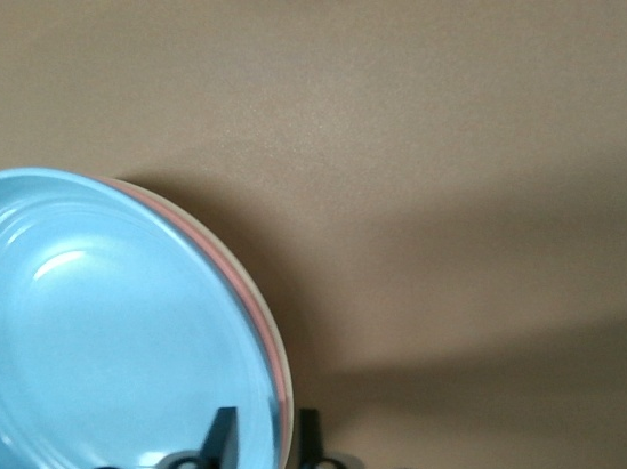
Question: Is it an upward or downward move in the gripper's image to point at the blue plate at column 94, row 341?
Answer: Up

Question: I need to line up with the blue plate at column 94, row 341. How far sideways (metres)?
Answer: 0.093m to the left

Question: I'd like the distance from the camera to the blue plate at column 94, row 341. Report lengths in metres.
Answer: Around 0.224m

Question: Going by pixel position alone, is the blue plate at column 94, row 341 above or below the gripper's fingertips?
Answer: Above

